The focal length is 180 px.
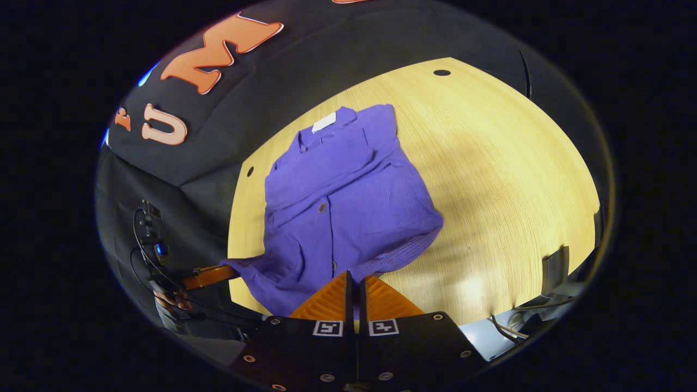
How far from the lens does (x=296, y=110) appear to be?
576mm

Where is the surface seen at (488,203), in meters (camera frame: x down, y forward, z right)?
(0.004, 0.190, 0.194)

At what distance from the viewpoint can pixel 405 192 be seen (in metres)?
0.26

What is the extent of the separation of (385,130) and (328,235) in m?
0.26

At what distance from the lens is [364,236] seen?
265 millimetres

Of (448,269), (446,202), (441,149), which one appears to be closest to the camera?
(448,269)

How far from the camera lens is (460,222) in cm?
20.4

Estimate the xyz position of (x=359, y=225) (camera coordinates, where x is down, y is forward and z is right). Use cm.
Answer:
(4.4, 27.7, 1.5)

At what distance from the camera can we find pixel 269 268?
0.30 m

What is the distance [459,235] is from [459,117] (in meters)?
0.26

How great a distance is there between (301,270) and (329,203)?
0.499 ft

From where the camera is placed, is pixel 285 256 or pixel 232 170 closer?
pixel 285 256

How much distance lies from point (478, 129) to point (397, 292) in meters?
0.33

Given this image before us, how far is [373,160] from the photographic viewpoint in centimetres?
31.0

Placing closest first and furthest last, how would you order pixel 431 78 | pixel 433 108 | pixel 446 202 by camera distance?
pixel 446 202 < pixel 433 108 < pixel 431 78

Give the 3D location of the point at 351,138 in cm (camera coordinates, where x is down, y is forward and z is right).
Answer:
(-16.4, 37.8, 0.4)

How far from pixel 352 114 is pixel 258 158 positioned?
1.597 ft

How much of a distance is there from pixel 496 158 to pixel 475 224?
13.0 centimetres

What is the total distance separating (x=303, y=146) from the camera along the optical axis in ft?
1.55

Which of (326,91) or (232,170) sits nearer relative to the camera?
(326,91)

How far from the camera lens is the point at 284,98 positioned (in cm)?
49.0

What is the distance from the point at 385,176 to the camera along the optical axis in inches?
11.48

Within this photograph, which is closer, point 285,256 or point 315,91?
point 285,256
